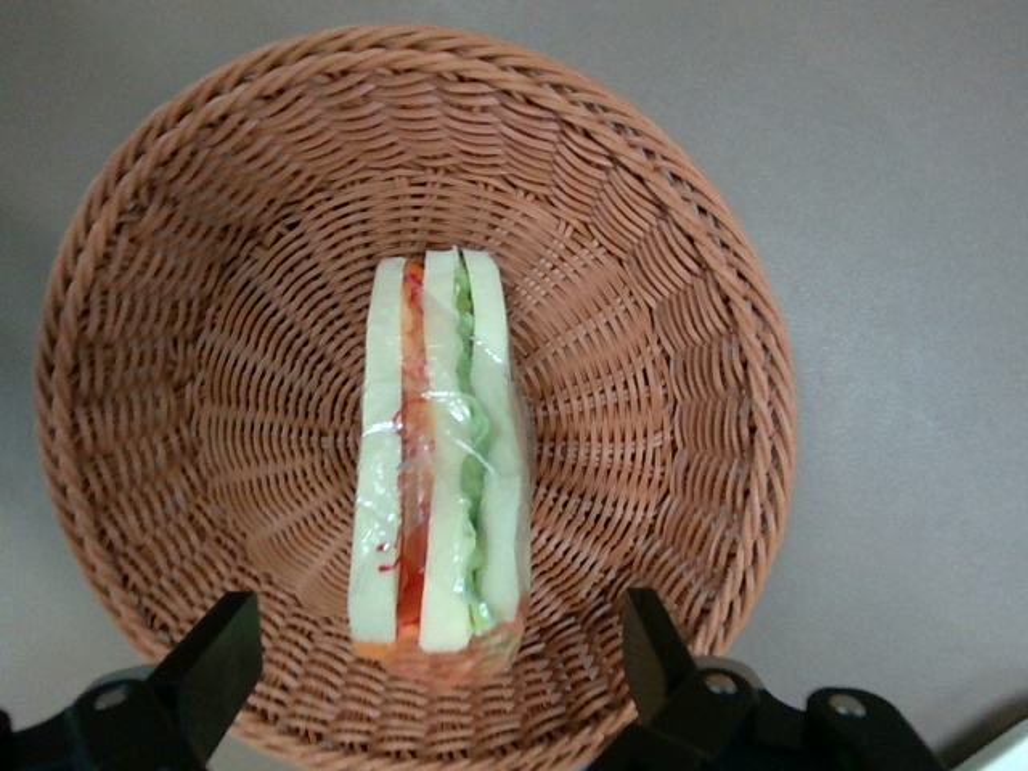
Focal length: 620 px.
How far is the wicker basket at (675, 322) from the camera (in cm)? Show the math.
Real size ~ 28.7 cm
Edges: (36, 398), (794, 398)
Apparent size = 794 - 36 = 758 px
Depth = focal length * real size / apparent size = 620 * 28.7 / 758 = 23.5 cm
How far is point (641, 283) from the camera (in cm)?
24.6
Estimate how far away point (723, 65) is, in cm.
24.0
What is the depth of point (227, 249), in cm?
26.8
